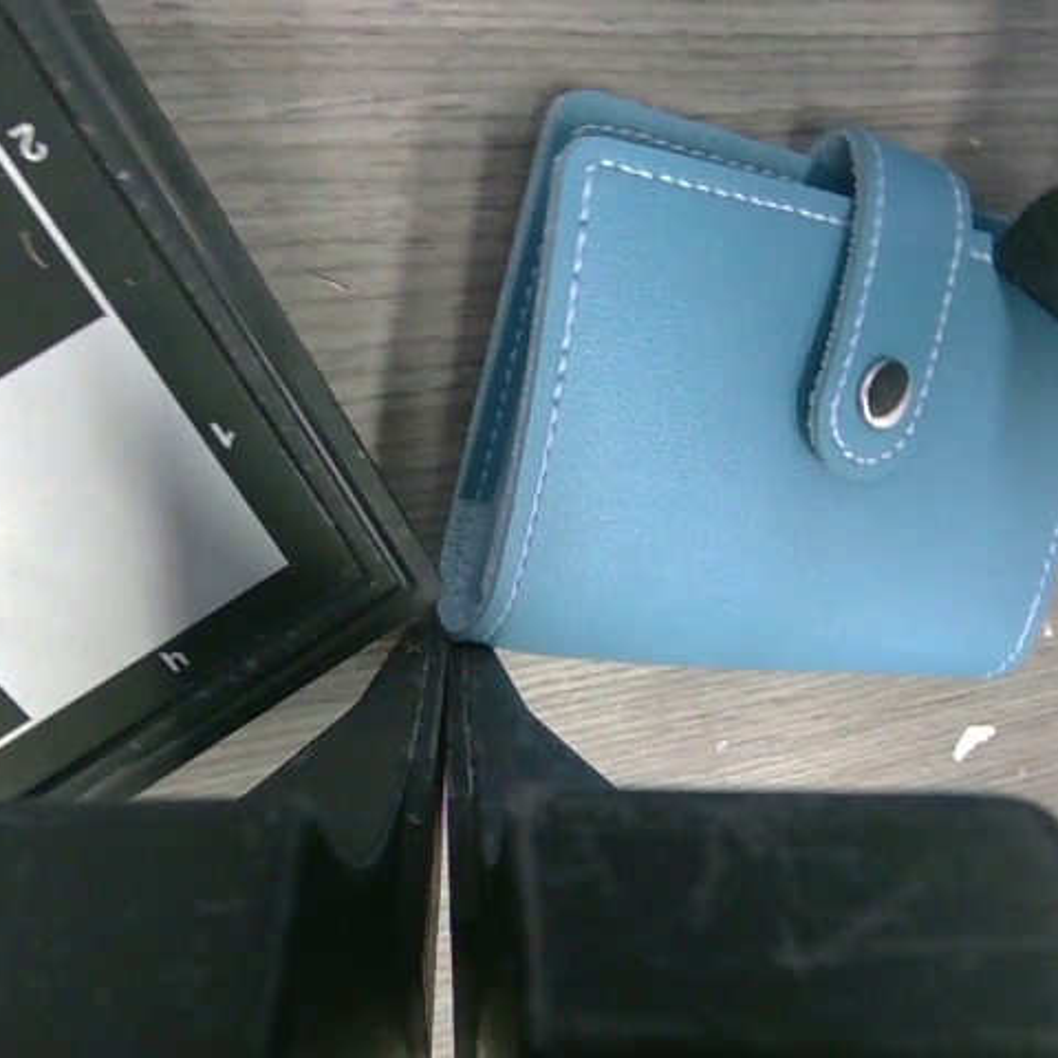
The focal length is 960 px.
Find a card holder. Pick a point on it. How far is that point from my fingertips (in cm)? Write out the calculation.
Where the fingertips would meet: pixel (438, 648), depth ≈ 14.9 cm
Card holder: pixel (785, 408), depth ≈ 13.2 cm
Forward = object depth − fingertip depth = 13.2 − 14.9 = -1.7 cm
Right of the fingertips ≈ 4.9 cm
Down from the fingertips ≈ -3.5 cm
Straight-line distance = √(forward² + right² + down²) = √((-1.7)² + 4.9² + (-3.5)²) = 6.3 cm
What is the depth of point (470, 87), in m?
0.125
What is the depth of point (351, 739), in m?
0.098
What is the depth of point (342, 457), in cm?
11.5
